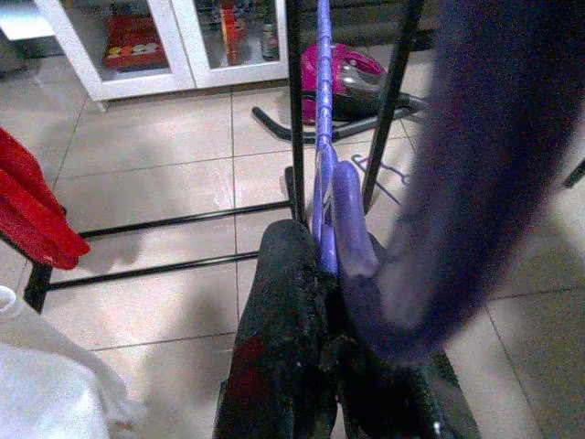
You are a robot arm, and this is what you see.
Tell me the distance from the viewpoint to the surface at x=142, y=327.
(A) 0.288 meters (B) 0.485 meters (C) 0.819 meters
C
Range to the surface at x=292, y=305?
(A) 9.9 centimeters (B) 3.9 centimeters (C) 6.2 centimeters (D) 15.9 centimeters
C
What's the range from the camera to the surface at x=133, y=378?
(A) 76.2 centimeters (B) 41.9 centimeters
A
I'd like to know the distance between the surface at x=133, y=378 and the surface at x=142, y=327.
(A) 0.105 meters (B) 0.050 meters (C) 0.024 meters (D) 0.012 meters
A
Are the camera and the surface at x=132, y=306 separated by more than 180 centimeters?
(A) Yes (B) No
B
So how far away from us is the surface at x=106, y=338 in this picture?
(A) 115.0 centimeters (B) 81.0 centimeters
B
